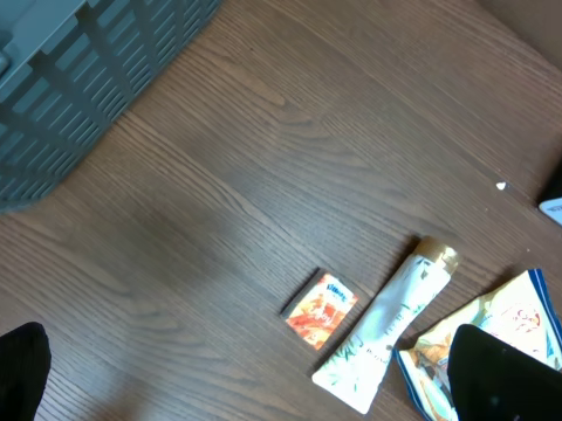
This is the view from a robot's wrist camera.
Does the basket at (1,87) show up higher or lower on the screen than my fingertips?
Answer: higher
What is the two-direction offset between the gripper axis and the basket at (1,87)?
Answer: 12.3 centimeters to the left, 4.5 centimeters up
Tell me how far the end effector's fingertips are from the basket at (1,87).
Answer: 18.4 centimeters
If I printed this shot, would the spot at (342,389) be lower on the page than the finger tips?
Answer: yes
